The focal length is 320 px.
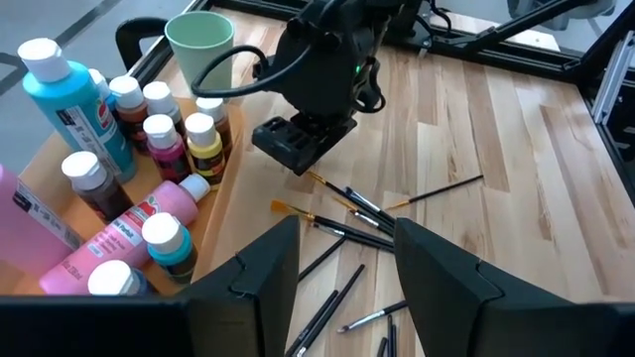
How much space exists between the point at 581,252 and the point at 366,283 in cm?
28.6

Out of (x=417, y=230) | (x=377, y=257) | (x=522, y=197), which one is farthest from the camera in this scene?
(x=522, y=197)

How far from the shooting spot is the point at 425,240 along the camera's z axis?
3.34 inches

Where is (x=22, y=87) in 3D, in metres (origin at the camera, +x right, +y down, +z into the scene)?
(-1.450, -0.457, 1.553)

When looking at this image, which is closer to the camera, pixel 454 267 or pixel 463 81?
pixel 454 267

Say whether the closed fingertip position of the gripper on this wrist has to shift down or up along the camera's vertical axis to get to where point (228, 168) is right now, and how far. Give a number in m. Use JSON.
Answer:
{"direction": "up", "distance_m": 0.033}

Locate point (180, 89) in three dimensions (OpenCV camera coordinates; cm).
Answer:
(-20.8, -13.7, 47.8)

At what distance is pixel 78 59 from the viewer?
1719mm

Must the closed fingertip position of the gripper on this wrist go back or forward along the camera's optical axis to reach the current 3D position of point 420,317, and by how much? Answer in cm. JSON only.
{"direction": "back", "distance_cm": 2.5}

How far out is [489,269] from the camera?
0.069m

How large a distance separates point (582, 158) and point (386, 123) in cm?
31.8

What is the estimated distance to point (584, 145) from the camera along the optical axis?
0.521 m

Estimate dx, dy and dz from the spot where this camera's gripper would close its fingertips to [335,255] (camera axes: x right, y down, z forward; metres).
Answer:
(0.008, 0.063, 0.248)

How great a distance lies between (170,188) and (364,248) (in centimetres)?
21.8

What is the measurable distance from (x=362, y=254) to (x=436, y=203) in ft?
0.418

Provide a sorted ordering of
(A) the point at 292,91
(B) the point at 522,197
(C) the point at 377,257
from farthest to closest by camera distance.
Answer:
(B) the point at 522,197 > (C) the point at 377,257 > (A) the point at 292,91

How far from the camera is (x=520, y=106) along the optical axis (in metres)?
0.562

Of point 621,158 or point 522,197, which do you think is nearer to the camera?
point 522,197

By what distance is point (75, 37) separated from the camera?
1.830 metres

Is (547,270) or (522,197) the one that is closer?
(547,270)

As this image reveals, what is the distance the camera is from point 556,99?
0.587m

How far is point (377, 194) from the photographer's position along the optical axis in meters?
0.413

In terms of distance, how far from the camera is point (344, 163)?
1.433ft

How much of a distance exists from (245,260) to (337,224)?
304mm

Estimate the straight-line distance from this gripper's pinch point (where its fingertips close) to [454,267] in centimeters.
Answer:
4.4

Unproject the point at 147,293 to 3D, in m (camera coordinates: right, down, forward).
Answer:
(-0.133, 0.086, 0.247)

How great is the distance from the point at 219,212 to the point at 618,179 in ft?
1.901
